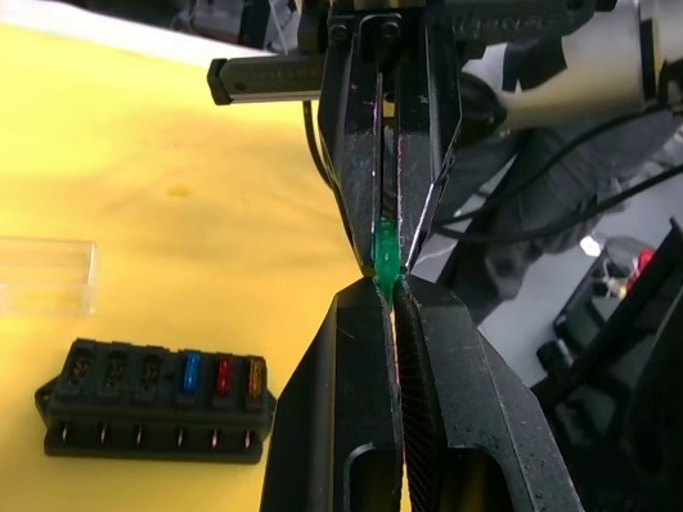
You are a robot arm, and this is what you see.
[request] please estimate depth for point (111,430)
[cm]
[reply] Approx. 21.2 cm
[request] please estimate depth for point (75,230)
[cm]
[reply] Approx. 31.4 cm
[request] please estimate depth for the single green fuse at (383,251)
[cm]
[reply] Approx. 9.9 cm
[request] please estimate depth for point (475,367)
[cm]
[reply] Approx. 6.7 cm
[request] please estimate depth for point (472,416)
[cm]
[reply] Approx. 6.2 cm
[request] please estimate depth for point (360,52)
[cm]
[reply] Approx. 13.7 cm
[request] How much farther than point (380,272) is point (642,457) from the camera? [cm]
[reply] Approx. 19.6 cm
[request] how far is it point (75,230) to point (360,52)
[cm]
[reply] Approx. 24.9 cm
